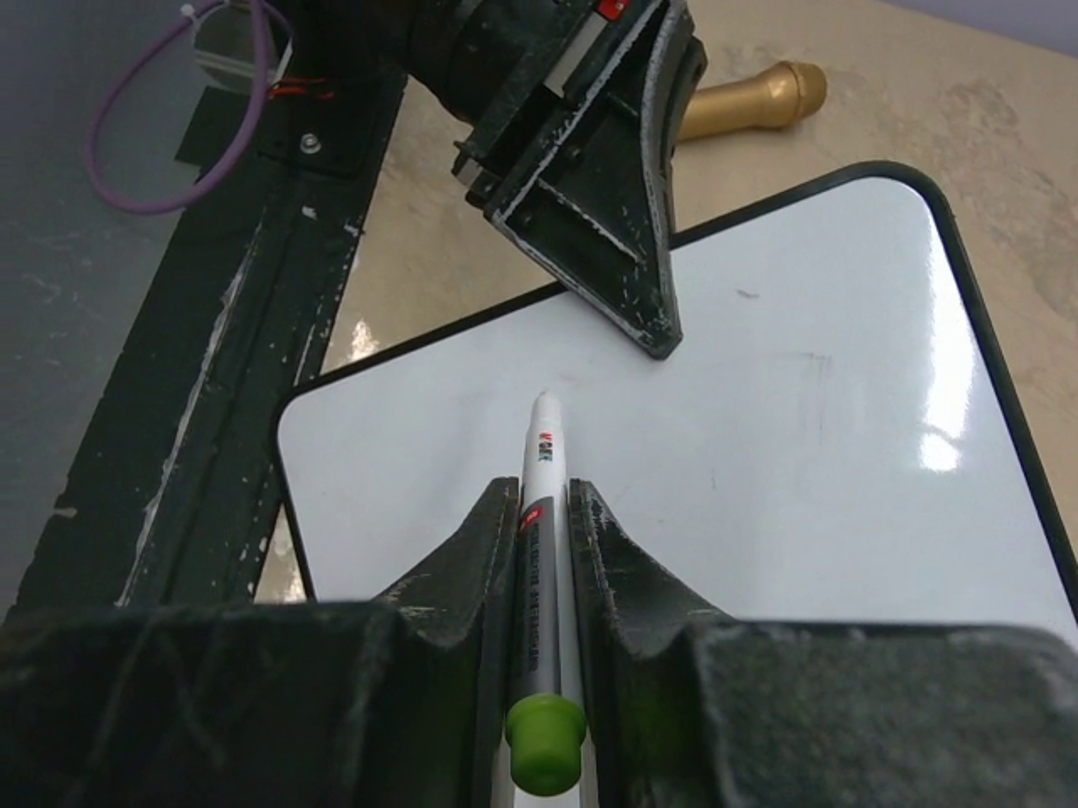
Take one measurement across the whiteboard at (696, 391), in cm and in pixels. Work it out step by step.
True size ~ 25.7 cm
Edge pixels: (345, 369), (1002, 411)
Size in the image = sqrt((1002 - 345)**2 + (411 - 369)**2) = 658 px
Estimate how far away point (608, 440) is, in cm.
25.7
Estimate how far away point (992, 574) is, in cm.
21.2
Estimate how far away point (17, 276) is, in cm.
38.6
